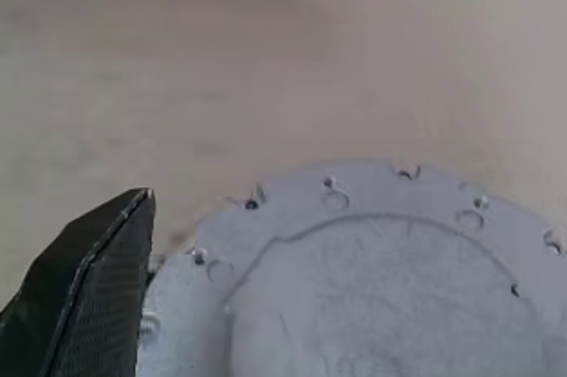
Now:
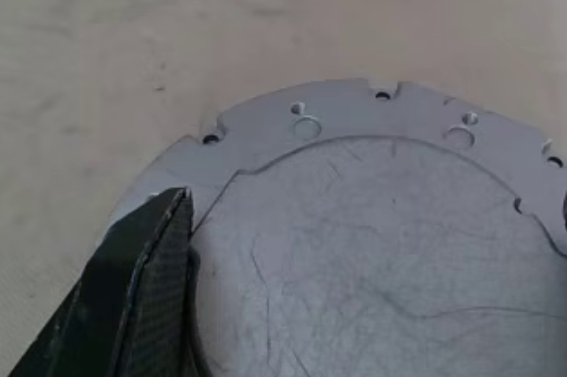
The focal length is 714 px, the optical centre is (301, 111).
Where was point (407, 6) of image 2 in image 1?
[309, 133]
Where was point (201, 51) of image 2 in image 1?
hidden
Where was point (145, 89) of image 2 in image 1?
hidden
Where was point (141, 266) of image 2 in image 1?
on the gripper
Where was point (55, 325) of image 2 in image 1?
on the gripper
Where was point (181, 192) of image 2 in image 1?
on the gripper
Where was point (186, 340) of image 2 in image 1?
on the gripper
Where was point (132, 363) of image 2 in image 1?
on the gripper
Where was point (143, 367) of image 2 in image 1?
on the gripper
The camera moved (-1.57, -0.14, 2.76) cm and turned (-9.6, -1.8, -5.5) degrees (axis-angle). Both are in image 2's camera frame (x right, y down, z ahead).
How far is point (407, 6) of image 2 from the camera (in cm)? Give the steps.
Same point in image 1: (309, 133)
Lens distortion: small
Corrected for the turn = (309, 133) rotated by (9.6, 1.8, 5.5) degrees = (335, 15)
Parallax in x = 335 - 407 = -72 px
Pixels from centre = 335 - 301 = 34 px
Depth = (focal length * move right - pixels from centre * move ahead) / parallax = (714 * (-1.57) - 34 * 2.76) / (-72) = (-1120.98 - 93.84) / (-72) = -1214.82 / (-72) = 16.9 cm
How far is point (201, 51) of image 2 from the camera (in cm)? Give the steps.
Same point in image 1: hidden, so can't triangulate
Depth by eye ~ 15.9 cm
